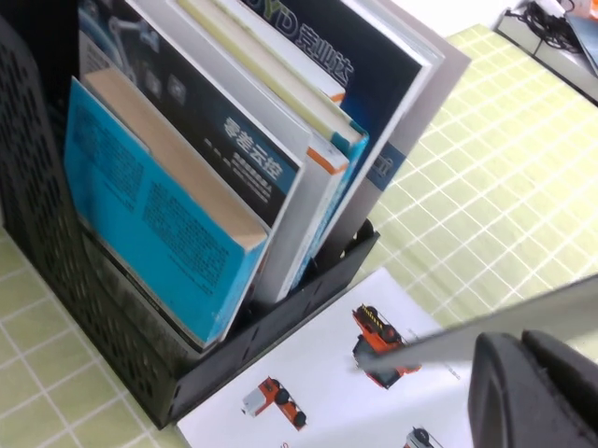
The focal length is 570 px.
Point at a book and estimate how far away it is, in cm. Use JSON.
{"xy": [181, 232], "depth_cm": 37.2}
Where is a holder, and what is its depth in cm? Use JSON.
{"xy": [40, 217], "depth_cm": 48.2}
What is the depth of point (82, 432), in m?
0.478
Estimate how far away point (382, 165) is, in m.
0.495
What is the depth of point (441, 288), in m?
0.663
